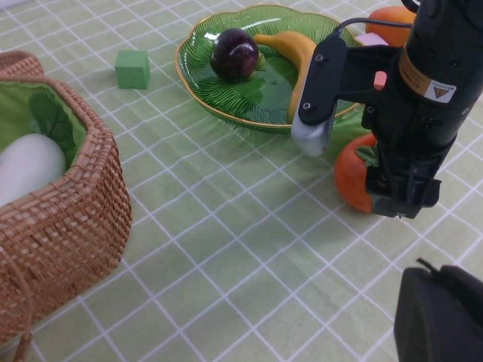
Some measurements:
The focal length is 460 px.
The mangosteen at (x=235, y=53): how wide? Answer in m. approximately 0.066m
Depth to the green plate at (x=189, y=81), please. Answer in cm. approximately 59.1cm
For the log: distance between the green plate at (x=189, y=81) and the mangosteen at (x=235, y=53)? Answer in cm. approximately 6.9cm
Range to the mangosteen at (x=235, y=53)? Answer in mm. approximately 580mm
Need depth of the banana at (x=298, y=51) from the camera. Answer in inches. approximately 23.3in
